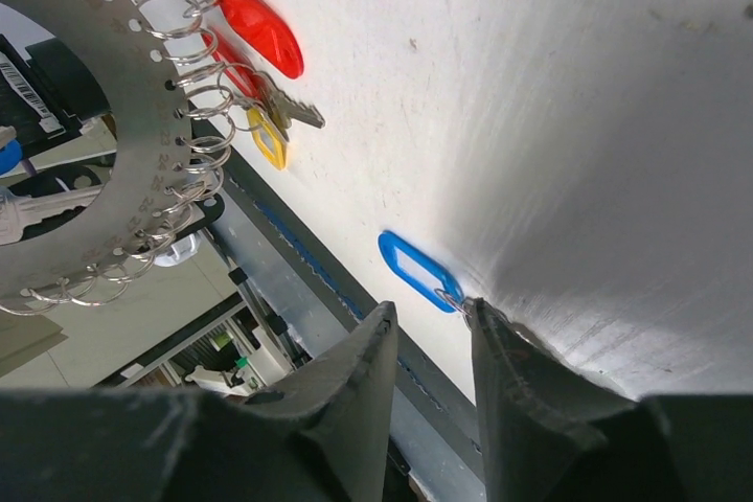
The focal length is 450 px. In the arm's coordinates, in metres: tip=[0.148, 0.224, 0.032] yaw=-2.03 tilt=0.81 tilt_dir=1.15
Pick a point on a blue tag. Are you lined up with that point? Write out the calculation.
Blue tag: at (416, 269)
Spot straight below the gripper: (475, 275)
Offset right in the image: about -0.030 m
Offset up in the image: about -0.023 m
Image right, in the arm's axes = (cos(yaw), sin(yaw)) = (cos(-2.03), sin(-2.03)) = (-0.443, -0.896)
Image up, in the arm's axes = (-sin(yaw), cos(yaw)) = (0.896, -0.443)
Move = offset right * image right + offset up * image up = -0.030 * (-0.443, -0.896) + (-0.023) * (0.896, -0.443) = (-0.007, 0.037) m
Goal = tip + move = (0.148, 0.224) + (-0.007, 0.037) = (0.141, 0.261) m
Distance to move = sqrt((-0.007)^2 + 0.037^2) = 0.038 m
Lined up (within 0.02 m)? 0.038 >= 0.02, so no
